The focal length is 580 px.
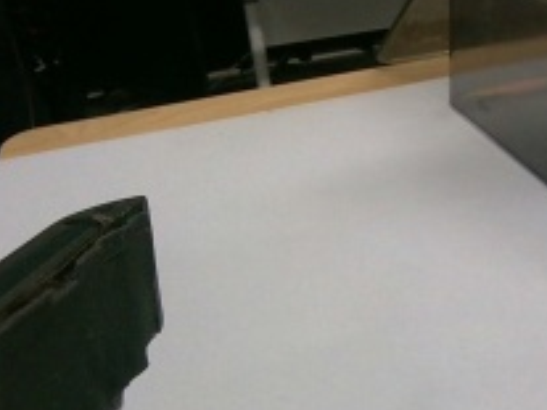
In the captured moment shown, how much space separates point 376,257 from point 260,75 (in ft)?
5.142

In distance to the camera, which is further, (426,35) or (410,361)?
(426,35)

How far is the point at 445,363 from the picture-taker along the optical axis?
0.710ft

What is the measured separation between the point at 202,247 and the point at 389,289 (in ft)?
0.336

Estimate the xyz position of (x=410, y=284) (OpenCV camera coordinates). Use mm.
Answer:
(63, 36, 257)

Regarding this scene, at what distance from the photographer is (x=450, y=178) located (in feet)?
1.068

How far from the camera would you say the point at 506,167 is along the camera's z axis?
325 millimetres

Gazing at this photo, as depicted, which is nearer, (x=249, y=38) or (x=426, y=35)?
(x=426, y=35)

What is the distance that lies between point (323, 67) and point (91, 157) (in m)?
1.817

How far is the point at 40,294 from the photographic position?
72 millimetres

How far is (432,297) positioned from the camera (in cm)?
24.8

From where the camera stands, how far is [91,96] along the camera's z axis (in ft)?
6.419

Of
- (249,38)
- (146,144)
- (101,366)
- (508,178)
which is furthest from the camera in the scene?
(249,38)

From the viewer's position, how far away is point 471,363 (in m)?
0.214

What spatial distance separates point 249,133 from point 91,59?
5.106 ft

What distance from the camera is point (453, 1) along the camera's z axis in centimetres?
36.2

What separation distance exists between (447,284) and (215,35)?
1.743 meters

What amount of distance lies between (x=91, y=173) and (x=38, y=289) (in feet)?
1.088

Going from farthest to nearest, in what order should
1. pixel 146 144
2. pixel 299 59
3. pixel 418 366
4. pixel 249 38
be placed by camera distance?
pixel 299 59 → pixel 249 38 → pixel 146 144 → pixel 418 366

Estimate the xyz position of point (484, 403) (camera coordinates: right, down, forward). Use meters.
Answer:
(0.076, 0.072, 0.198)

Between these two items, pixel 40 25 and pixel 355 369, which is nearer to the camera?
pixel 355 369

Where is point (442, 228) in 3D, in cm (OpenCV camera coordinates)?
(8.7, 1.2, 28.7)

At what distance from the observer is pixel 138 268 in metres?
0.090
